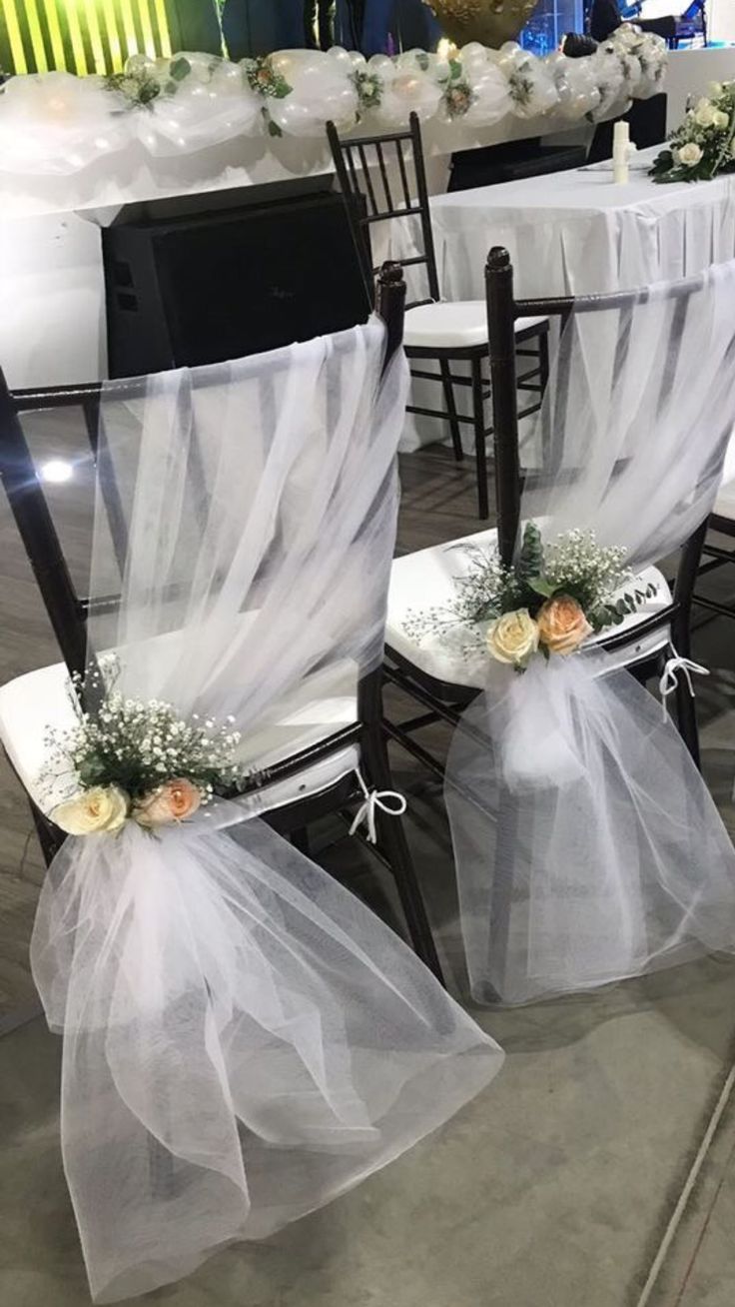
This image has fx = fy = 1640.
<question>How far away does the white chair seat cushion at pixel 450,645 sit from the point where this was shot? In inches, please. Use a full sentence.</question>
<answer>The white chair seat cushion at pixel 450,645 lies at roughly 85.8 in from the camera.</answer>
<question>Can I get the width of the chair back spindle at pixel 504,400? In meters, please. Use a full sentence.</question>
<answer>The width of the chair back spindle at pixel 504,400 is 0.029 m.</answer>
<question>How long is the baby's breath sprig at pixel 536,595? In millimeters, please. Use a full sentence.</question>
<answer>The physical length of the baby's breath sprig at pixel 536,595 comes to roughly 323 mm.</answer>
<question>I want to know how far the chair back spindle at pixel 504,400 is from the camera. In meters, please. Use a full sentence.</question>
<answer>The distance from the camera to the chair back spindle at pixel 504,400 is 2.000 m.</answer>
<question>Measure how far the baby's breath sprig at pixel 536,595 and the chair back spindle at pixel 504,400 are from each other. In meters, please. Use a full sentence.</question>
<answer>Going straight from the baby's breath sprig at pixel 536,595 to the chair back spindle at pixel 504,400 covers 0.254 m.</answer>
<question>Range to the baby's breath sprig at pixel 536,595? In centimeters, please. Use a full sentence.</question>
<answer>Relative to the camera, the baby's breath sprig at pixel 536,595 sits at a depth of 208.3 cm.</answer>
